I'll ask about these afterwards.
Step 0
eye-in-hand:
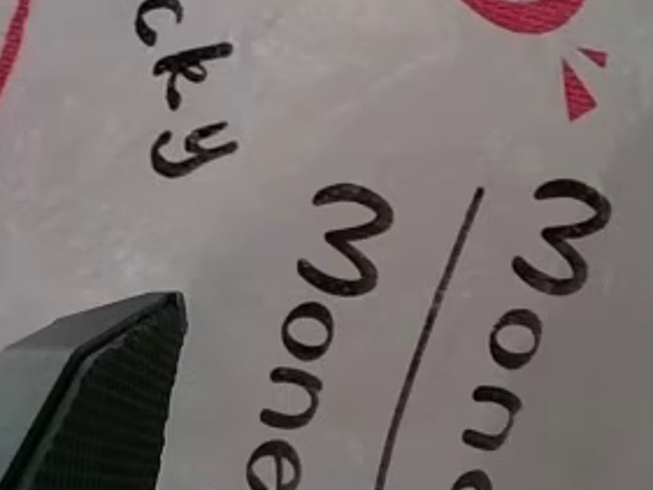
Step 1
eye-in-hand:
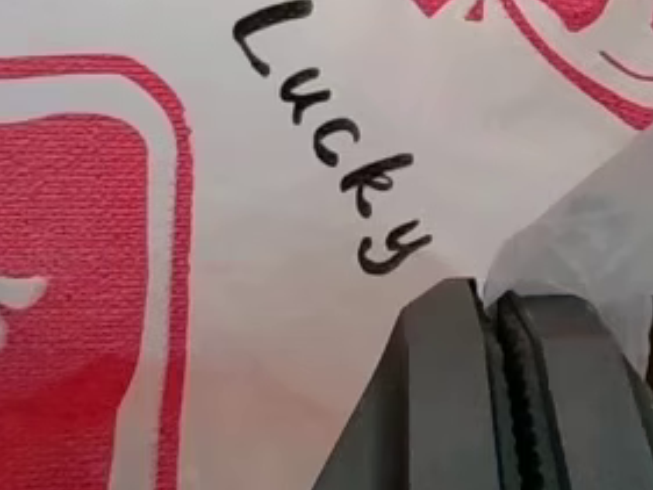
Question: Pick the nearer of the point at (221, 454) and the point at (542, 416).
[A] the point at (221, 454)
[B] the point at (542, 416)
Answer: B

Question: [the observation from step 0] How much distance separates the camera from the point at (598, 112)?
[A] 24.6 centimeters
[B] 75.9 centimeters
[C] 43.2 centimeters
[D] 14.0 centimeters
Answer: D

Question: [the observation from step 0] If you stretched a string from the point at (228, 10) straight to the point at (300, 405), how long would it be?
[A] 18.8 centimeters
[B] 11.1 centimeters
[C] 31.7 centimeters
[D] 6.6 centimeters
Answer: D

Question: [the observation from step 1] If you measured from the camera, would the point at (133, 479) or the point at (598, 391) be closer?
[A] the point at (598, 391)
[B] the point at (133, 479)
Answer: A

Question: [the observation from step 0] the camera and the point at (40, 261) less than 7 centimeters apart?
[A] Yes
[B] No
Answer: B

